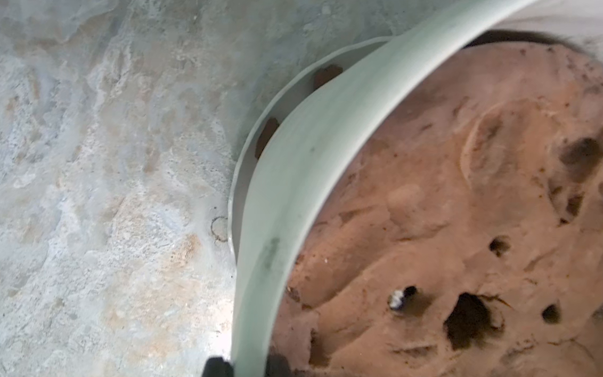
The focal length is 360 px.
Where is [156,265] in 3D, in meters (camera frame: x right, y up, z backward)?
(-0.104, -0.050, -0.243)

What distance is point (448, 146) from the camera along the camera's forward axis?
0.363 ft

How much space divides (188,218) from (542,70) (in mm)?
202

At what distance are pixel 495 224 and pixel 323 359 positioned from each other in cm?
6.7

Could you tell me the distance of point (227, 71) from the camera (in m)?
0.228

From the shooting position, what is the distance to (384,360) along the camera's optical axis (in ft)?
0.429

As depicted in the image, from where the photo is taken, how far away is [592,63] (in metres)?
0.111

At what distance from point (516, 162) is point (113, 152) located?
0.721 ft

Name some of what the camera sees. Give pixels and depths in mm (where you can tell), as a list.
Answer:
- ceramic pot (294, 187)
- lumpy reddish-brown soil mass (489, 259): 125 mm

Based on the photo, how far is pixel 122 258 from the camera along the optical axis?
23.9 cm

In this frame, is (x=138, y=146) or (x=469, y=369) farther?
(x=138, y=146)

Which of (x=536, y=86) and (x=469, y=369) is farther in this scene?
(x=469, y=369)

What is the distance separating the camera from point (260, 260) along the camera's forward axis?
0.075m

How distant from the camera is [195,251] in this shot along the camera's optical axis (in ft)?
0.805

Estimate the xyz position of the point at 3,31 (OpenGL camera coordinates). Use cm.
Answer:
(-19.4, 9.6, -20.2)

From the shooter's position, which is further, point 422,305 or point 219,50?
point 219,50

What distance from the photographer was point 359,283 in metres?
0.121
